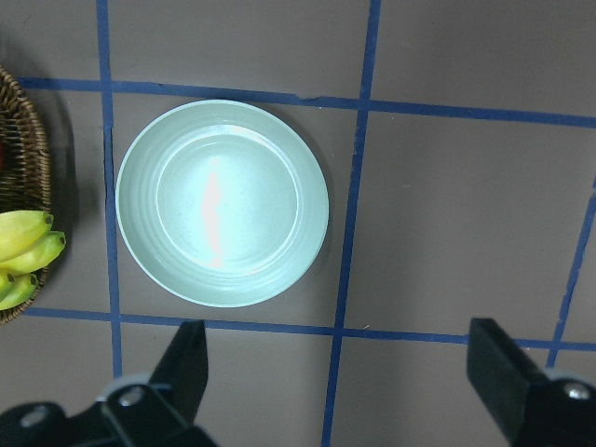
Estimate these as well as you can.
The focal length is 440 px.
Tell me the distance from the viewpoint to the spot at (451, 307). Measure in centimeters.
46.1 centimeters from the camera.
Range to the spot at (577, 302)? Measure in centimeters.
Estimated at 46.1 centimeters.
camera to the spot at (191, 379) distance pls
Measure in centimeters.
About 12.6 centimeters from the camera.
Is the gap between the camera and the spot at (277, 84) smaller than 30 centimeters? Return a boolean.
False
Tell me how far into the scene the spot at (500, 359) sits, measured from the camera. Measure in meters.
I'd say 0.119 meters.
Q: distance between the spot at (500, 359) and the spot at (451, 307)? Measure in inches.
Best guess: 14.2 inches.
